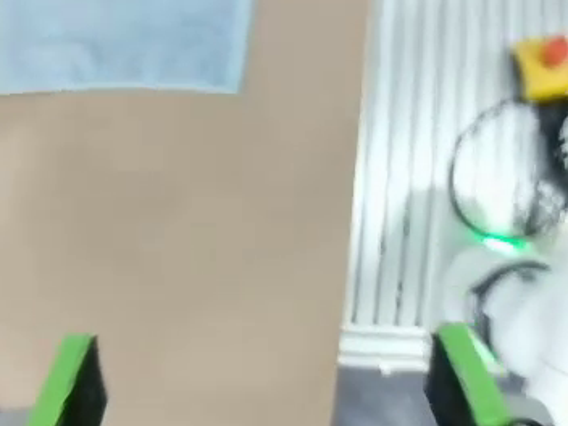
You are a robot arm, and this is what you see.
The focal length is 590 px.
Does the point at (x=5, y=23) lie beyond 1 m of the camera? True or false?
false

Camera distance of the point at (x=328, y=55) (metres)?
0.638 m

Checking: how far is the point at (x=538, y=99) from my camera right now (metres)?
0.731 m

